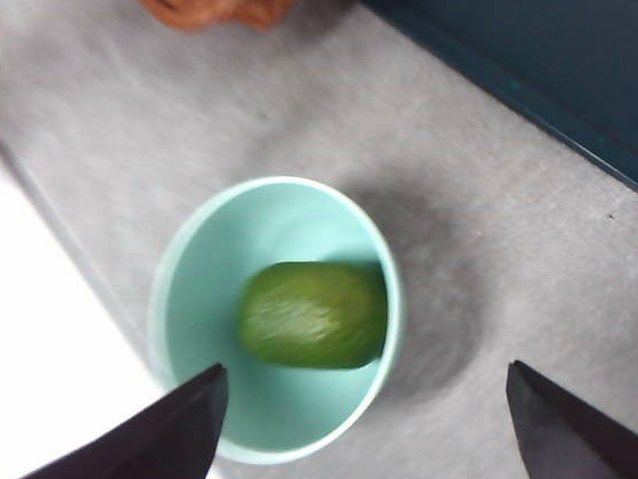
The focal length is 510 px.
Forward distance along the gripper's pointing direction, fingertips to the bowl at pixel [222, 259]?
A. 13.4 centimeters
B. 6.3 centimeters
A.
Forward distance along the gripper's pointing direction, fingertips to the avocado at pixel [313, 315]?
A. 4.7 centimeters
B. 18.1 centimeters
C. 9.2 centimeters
C.
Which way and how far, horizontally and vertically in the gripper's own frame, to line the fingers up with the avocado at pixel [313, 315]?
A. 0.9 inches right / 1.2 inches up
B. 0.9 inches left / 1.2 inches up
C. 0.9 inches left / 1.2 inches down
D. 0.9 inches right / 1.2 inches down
C.
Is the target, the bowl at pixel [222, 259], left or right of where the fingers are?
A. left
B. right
A.
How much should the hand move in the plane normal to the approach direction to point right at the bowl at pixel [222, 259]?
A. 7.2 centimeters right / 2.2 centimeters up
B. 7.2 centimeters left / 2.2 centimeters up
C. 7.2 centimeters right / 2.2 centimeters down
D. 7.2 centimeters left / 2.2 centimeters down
D.
